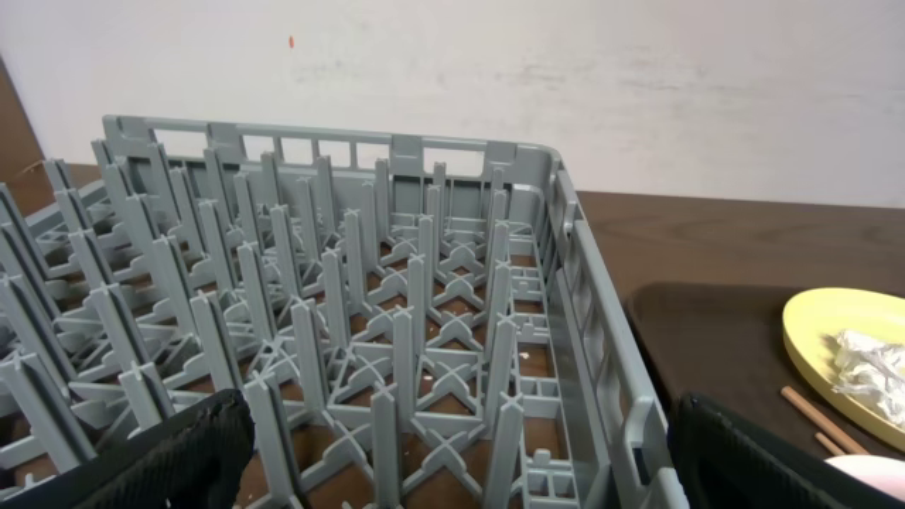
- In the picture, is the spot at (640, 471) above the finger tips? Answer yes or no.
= No
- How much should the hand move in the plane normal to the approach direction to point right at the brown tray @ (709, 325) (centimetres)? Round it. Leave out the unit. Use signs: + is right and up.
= [21, -15]
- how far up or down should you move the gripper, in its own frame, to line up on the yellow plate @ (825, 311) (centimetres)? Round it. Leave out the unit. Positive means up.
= -14
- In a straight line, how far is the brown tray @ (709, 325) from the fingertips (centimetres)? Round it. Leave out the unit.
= 36
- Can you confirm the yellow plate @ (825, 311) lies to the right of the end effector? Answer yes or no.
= Yes
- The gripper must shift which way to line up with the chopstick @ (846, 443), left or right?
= right
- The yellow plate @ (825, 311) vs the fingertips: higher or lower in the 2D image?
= Higher
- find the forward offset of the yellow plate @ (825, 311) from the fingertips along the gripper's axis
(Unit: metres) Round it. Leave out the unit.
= 0.25
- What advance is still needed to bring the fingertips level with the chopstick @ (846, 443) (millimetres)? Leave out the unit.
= 132
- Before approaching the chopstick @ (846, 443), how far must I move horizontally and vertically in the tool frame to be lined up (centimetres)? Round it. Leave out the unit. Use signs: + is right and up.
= [24, -16]
